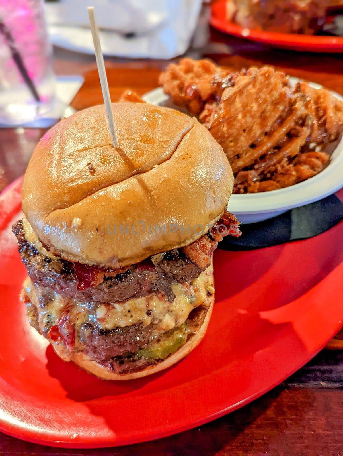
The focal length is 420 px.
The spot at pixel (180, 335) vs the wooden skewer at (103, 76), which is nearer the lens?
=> The wooden skewer at (103, 76), it seems.
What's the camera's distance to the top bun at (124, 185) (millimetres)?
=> Around 223 millimetres.
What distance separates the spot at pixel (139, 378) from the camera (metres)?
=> I'd say 0.28 metres.
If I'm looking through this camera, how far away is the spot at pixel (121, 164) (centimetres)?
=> About 23 centimetres from the camera.
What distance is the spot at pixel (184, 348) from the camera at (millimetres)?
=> I'd estimate 289 millimetres.
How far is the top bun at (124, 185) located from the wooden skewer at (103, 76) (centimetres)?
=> Looks like 6 centimetres.
